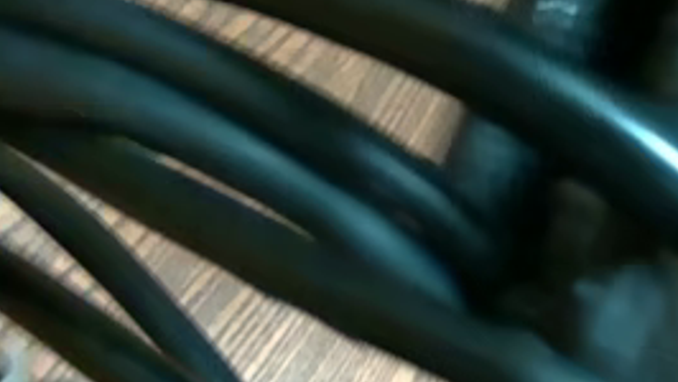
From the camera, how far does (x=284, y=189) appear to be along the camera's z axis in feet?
0.220

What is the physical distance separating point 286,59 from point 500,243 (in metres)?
0.307

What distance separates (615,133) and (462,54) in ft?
0.038

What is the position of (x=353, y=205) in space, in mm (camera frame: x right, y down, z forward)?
(1, 1, 66)

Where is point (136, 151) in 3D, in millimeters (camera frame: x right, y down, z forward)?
(-17, -3, 75)

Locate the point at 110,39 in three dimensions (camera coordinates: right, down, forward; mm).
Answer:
(-18, -12, 72)

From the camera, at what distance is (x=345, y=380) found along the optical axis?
0.340 metres

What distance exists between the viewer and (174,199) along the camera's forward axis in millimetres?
72

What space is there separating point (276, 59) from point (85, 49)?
0.289m

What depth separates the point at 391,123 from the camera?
381 millimetres

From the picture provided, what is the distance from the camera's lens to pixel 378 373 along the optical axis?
1.144 feet

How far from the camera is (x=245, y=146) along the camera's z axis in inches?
2.69

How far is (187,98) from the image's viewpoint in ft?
0.230

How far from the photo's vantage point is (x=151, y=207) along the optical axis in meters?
0.074

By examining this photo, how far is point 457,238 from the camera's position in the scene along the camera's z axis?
63 millimetres

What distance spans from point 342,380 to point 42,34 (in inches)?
11.11
